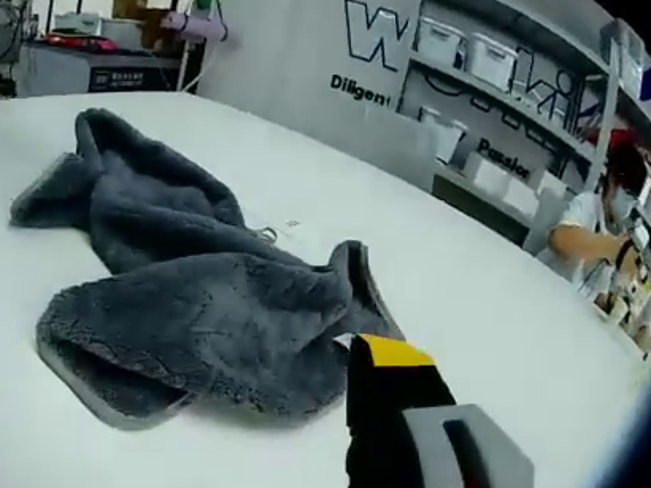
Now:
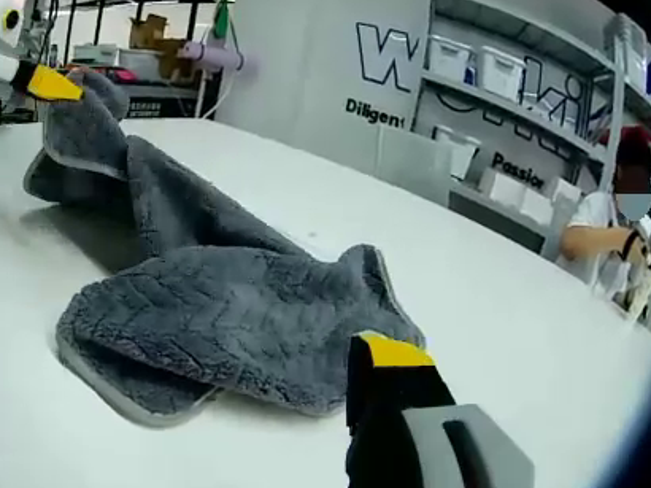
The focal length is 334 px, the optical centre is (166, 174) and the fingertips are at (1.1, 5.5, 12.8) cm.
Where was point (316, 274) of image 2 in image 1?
[302, 283]
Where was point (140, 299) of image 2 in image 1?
[117, 303]
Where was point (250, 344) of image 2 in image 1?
[226, 351]
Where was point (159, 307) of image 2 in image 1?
[136, 312]
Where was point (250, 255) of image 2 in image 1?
[230, 263]
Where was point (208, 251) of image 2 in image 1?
[188, 259]
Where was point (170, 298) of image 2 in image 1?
[147, 303]
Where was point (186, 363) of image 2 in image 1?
[158, 370]
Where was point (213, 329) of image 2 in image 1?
[187, 337]
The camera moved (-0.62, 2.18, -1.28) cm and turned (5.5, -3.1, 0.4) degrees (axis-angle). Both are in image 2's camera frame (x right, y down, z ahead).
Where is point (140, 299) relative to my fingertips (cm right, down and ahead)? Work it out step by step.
Same point in image 1: (117, 303)
Lens distortion: small
With the camera's turn undone = (117, 303) rotated by (-5.5, 3.1, -0.4) degrees = (135, 341)
Shift in y = 341 − 299 = 42 px
Pixels from centre = 341 − 174 = 167 px
Depth = (focal length × move down − pixels from centre × move ahead) / shift = (334 × 2.18 − 167 × (-1.28)) / 42 = (728.12 − (-213.76)) / 42 = 941.88 / 42 = 22.4 cm
Right of the camera ≈ -1.8 cm
Down from the camera ≈ 8.8 cm
Offset = (right, down, depth) − fingertips = (-1.8, 8.8, 22.4) − (1.1, 5.5, 12.8) = (-2.9, 3.3, 9.6) cm
Is that point where the fingertips would close? no
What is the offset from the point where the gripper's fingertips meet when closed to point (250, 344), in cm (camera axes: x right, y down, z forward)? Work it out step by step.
Same point in image 1: (226, 351)
Lens distortion: significant, but it mostly cancels in the depth
With the camera's turn undone = (226, 351) rotated by (-5.5, 3.1, -0.4) degrees = (250, 396)
Shift in y = 396 − 344 = 52 px
Pixels from centre = 396 − 174 = 222 px
Depth = (focal length × move down − pixels from centre × move ahead) / shift = (334 × 2.18 − 222 × (-1.28)) / 52 = (728.12 − (-284.16)) / 52 = 1012.28 / 52 = 19.5 cm
Right of the camera ≈ 5.5 cm
Down from the camera ≈ 11.2 cm
Offset = (right, down, depth) − fingertips = (5.5, 11.2, 19.5) − (1.1, 5.5, 12.8) = (4.4, 5.7, 6.7) cm
Is that point where the fingertips would close? no
